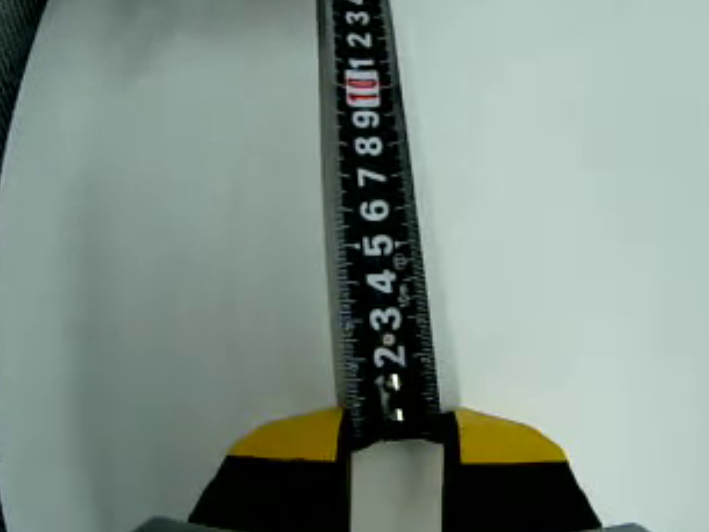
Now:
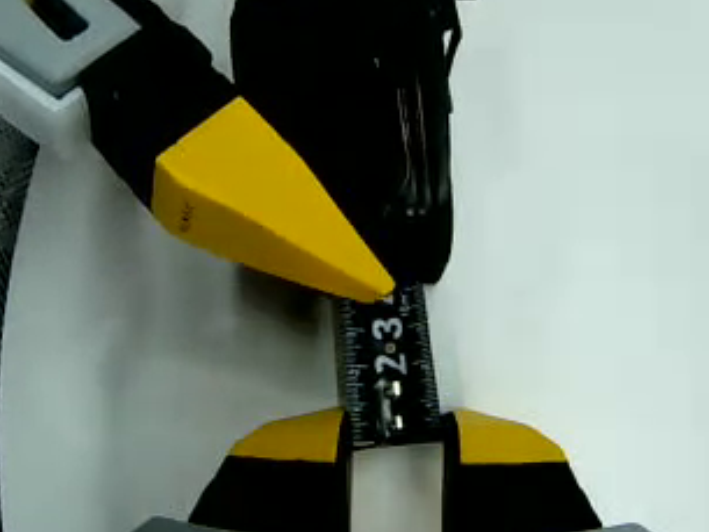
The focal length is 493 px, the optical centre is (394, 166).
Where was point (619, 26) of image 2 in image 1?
out of view
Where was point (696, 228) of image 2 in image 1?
out of view
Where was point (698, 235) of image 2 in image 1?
out of view
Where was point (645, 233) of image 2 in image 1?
out of view
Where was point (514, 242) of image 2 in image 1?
out of view
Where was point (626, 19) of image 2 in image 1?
out of view
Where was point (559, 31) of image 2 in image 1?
out of view
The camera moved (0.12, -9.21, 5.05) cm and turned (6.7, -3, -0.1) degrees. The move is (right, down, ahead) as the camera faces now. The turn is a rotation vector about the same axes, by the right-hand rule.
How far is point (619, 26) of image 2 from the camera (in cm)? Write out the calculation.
In image 1: out of view, so can't triangulate
Estimated depth ≈ 18.7 cm
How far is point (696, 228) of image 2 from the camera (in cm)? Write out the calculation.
In image 1: out of view, so can't triangulate
Estimated depth ≈ 14.4 cm
